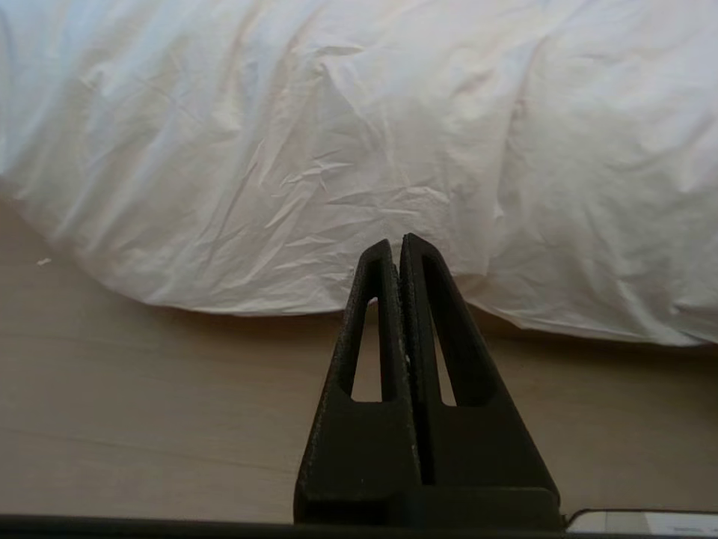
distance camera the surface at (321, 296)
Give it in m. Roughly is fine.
0.72 metres.
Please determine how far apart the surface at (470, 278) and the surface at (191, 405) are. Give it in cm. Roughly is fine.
57 centimetres.
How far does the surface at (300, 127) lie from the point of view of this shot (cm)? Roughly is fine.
62 centimetres.
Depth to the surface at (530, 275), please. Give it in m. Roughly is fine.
0.66 metres.
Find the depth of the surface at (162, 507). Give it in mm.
785 millimetres.
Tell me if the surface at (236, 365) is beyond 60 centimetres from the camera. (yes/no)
Yes.
